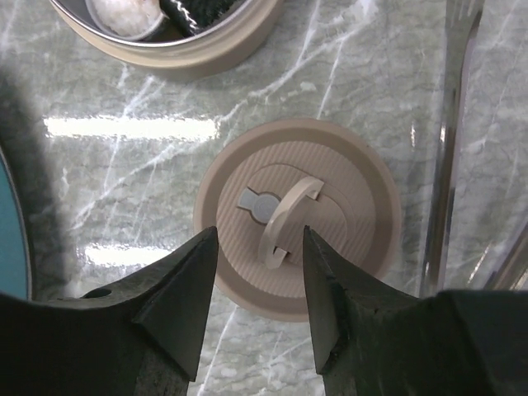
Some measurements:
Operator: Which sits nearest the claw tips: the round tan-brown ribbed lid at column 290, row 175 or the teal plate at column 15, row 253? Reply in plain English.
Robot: Of the teal plate at column 15, row 253 and the round tan-brown ribbed lid at column 290, row 175, the fingertips are closer to the round tan-brown ribbed lid.
